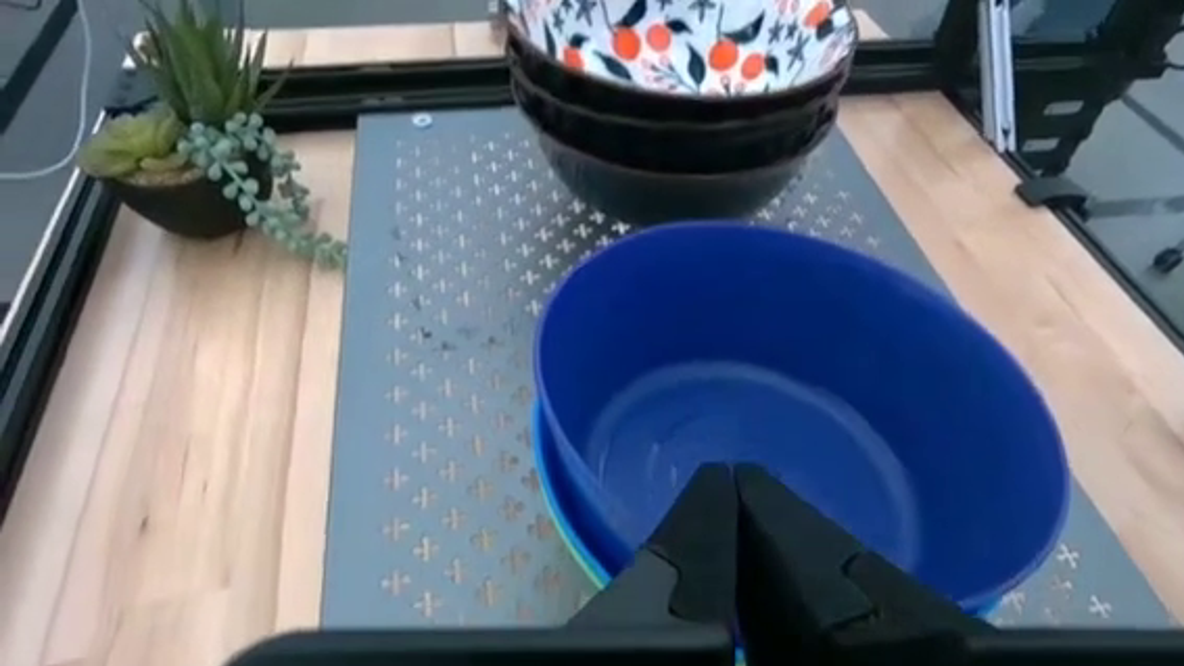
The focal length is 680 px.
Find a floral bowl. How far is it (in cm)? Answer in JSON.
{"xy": [671, 49], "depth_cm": 28.1}
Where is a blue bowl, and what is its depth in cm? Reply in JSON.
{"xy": [740, 345], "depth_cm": 20.4}
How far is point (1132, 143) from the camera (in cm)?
240.1
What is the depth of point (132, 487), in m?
0.356
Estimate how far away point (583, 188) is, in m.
0.235
